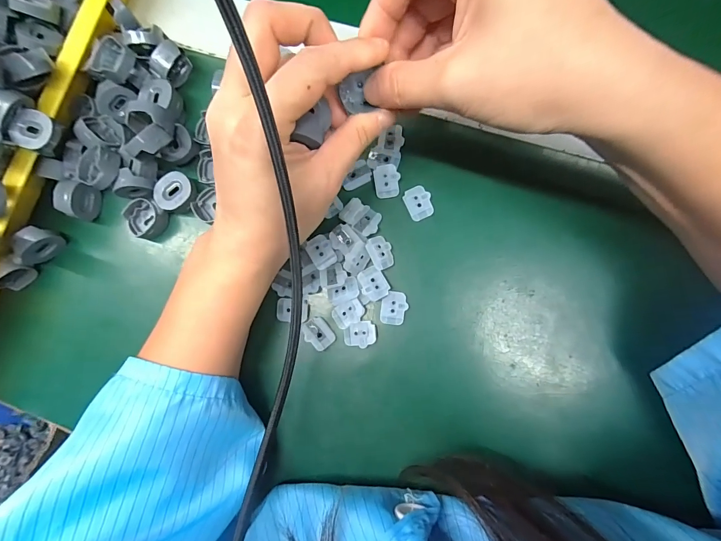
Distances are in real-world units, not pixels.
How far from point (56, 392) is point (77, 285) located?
0.267 ft

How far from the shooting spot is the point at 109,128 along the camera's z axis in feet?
0.840

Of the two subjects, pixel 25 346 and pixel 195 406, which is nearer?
pixel 195 406

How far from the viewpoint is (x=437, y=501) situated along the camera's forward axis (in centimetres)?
19.1

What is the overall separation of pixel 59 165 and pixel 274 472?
0.258 metres

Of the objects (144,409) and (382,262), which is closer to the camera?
(144,409)

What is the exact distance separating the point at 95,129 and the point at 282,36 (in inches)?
7.42

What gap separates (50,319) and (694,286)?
1.415 ft

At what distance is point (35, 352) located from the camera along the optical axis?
0.265 metres

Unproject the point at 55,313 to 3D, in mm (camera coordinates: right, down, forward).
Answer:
(-232, 33, 266)

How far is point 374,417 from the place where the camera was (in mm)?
229

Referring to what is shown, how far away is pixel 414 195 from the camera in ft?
0.763

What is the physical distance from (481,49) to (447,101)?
20 mm

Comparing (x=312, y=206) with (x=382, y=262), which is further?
(x=382, y=262)

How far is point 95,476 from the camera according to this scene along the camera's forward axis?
0.168 m

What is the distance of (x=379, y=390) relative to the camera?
23.4 cm

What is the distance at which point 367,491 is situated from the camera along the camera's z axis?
0.197 m

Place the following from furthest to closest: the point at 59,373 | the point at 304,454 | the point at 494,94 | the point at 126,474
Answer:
the point at 59,373, the point at 304,454, the point at 126,474, the point at 494,94

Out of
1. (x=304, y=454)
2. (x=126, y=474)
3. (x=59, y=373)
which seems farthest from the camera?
(x=59, y=373)

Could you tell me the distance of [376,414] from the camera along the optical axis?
9.02 inches

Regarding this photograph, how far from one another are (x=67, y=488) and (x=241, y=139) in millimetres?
183

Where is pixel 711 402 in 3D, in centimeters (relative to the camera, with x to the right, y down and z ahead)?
(17.0, 6.4, 16.9)

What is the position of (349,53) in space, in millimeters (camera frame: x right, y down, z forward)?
(-5, -93, 150)
